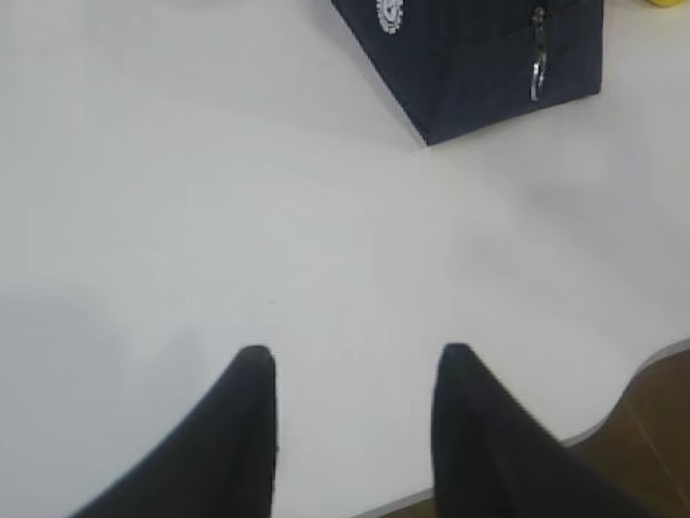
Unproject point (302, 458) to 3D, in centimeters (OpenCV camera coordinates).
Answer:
(-2.1, 9.8, 36.7)

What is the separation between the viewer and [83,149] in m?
0.49

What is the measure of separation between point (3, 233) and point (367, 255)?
0.23 m

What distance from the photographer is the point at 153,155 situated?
0.48m

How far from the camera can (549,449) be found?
0.09 m

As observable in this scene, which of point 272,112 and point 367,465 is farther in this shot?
point 272,112

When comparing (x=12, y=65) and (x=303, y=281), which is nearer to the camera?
(x=303, y=281)

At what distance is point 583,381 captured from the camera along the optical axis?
0.37 metres

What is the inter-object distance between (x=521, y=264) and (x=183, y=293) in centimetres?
19.4

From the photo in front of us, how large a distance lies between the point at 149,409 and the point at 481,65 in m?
0.27

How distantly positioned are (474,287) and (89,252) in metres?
0.23

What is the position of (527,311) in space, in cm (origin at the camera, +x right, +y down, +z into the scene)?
(9.9, 2.8, 39.6)

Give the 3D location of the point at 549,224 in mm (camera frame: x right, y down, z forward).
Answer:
(119, -20, 422)

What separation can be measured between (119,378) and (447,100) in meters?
0.25

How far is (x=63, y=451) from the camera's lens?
380 mm

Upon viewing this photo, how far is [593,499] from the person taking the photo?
0.08 meters

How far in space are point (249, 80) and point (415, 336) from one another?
0.23 meters

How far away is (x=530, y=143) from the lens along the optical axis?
17.86 inches

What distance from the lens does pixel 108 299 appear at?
42.4 centimetres

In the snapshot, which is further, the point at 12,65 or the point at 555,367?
the point at 12,65

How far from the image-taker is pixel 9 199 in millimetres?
470
